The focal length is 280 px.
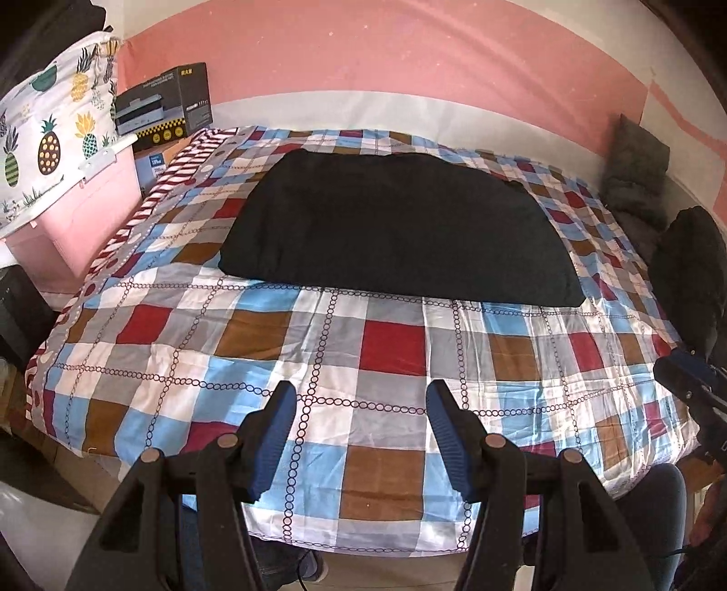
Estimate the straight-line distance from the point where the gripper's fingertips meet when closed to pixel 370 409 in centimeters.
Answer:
14.0

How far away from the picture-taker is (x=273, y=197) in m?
0.36

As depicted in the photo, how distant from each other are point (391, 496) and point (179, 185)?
0.75m

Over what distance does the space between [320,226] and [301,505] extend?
0.31 m

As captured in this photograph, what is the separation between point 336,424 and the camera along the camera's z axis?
244 mm

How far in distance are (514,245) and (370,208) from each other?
0.21 m

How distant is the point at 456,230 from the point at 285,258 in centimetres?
22.5

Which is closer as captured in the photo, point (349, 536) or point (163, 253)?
point (349, 536)

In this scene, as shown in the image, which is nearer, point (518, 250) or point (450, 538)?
point (450, 538)

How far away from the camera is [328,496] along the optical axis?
0.657 feet

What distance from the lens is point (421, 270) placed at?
33.8cm

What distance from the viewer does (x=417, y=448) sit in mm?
234

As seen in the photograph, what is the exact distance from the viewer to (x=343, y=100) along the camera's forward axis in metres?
0.70

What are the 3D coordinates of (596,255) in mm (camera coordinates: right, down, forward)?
(566, -137, 478)

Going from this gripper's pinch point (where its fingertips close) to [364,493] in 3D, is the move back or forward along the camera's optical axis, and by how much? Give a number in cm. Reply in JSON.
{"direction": "forward", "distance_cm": 7.4}

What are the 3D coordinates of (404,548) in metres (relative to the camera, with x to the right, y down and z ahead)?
(0.040, 0.208, 0.179)

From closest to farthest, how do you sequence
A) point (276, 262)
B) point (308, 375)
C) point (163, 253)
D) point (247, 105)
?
point (308, 375), point (276, 262), point (163, 253), point (247, 105)

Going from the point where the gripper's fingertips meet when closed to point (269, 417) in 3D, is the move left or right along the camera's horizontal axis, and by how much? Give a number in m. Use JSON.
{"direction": "left", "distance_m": 0.031}

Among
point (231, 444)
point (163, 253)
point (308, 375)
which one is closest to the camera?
point (231, 444)

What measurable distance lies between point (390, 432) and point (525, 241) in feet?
1.06

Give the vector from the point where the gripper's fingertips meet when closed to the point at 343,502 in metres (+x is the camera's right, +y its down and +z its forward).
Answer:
(-0.014, 0.126, 0.068)

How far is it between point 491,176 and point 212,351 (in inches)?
21.67

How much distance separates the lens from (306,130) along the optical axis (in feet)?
2.51

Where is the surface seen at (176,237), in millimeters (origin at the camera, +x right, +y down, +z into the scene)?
(-326, -135, 410)

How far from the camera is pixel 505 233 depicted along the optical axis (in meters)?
0.35

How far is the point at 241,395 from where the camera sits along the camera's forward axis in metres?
0.24

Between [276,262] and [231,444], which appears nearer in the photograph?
[231,444]
